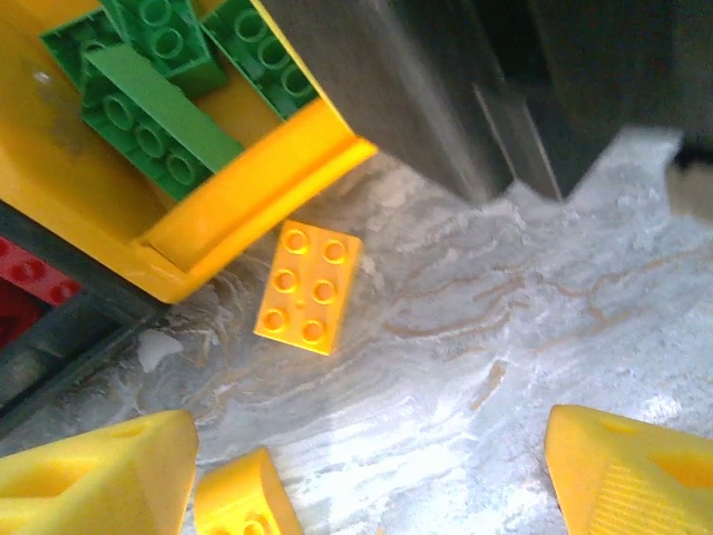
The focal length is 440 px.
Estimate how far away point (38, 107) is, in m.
0.157
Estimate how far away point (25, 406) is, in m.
0.170
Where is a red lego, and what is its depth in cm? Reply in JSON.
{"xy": [23, 270], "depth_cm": 17.6}
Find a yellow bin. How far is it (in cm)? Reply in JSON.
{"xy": [62, 177], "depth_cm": 14.3}
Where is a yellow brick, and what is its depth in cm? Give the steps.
Location: (305, 295)
Edges: (292, 344), (324, 229)
Apparent size = sqrt((324 - 292)**2 + (344 - 229)**2) = 119 px
Actual size ~ 4.7 cm
Depth = focal length * actual size / apparent size = 440 * 4.7 / 119 = 17.4 cm
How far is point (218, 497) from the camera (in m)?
0.176
